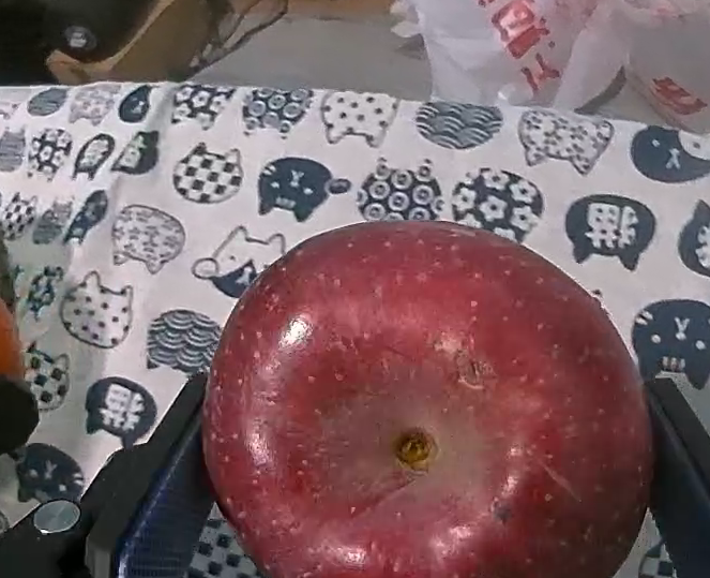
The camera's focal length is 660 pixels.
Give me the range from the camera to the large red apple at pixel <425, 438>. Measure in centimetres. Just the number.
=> 8.4
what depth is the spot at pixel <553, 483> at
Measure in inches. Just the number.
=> 3.1
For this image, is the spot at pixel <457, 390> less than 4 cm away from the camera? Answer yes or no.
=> no
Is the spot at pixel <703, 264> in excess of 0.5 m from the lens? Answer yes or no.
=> no
